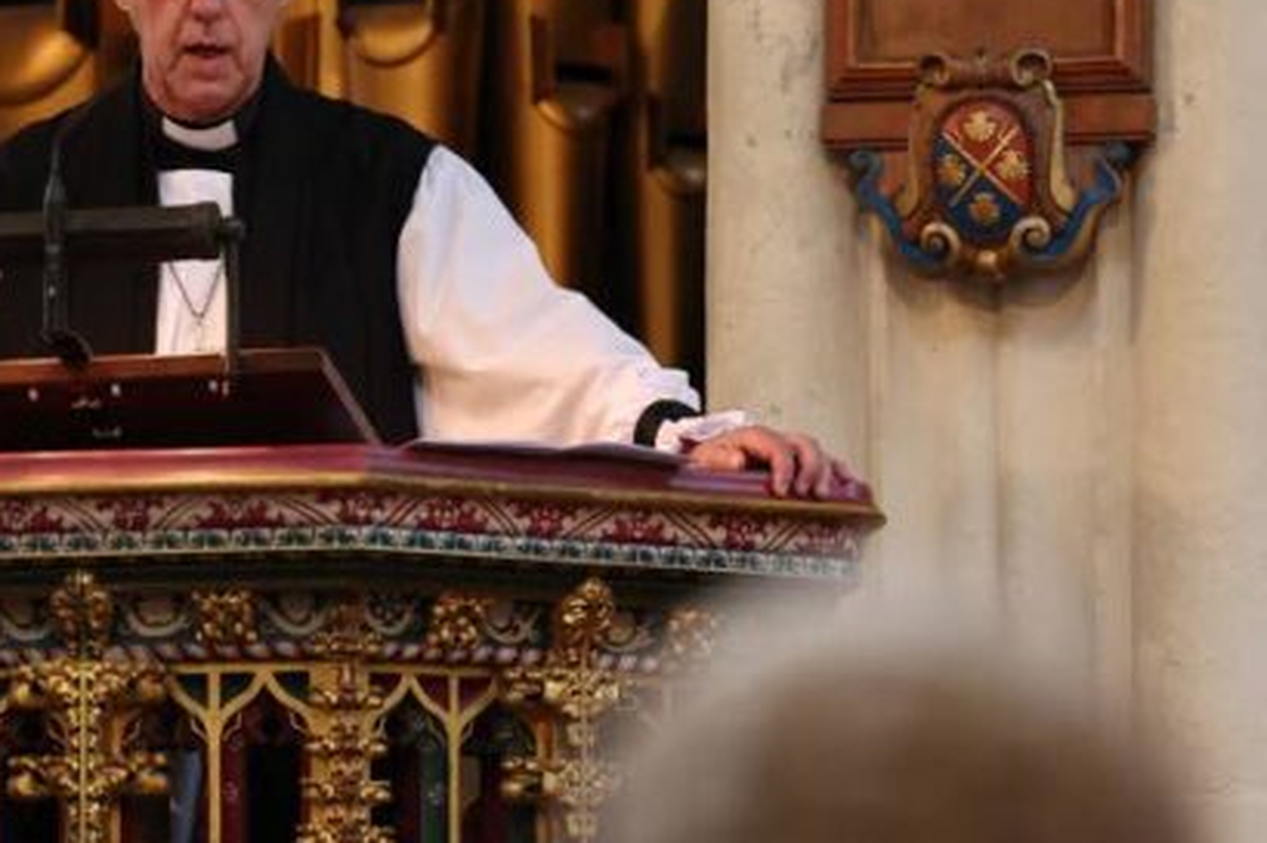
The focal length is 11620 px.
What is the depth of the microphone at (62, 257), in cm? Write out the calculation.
Opposite edges: (57, 119), (71, 368)
Physical size across the line of sight ≈ 20.1 cm
Size in the image = √((71 - 57)² + (368 - 119)²) = 249 px
Depth = focal length × physical size / size in the image = 11620 × 20.1 / 249 = 938.0 cm
